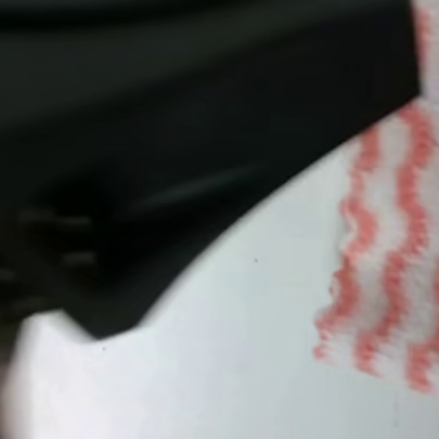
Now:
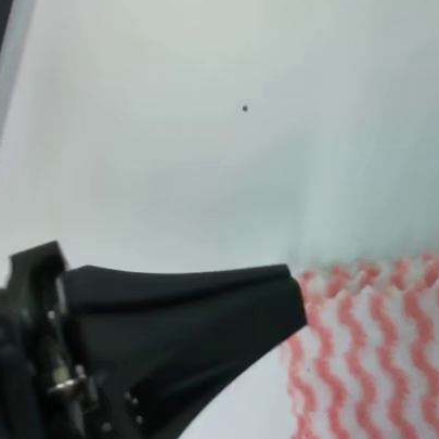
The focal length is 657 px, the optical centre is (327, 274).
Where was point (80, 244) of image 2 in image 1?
out of view
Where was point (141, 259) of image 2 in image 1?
out of view
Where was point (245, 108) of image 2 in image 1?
out of view
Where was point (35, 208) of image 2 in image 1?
out of view
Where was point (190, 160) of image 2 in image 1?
out of view
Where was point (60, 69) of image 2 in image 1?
out of view
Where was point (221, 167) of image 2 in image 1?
out of view
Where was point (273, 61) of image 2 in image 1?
out of view
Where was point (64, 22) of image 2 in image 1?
out of view
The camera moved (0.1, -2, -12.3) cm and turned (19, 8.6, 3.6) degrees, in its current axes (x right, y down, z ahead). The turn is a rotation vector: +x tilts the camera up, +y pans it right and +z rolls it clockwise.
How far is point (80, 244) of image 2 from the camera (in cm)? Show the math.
In image 1: out of view, so can't triangulate
Depth ≈ 35.5 cm
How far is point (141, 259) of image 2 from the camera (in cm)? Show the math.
In image 1: out of view, so can't triangulate
Depth ≈ 33.8 cm
